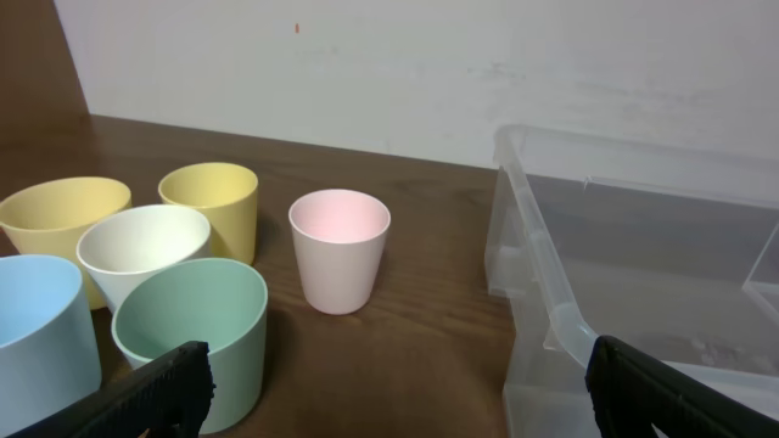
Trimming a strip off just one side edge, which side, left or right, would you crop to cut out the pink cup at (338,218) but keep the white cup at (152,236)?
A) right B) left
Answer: A
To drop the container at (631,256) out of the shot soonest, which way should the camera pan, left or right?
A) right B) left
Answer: B
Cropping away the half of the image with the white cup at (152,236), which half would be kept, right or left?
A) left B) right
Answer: B
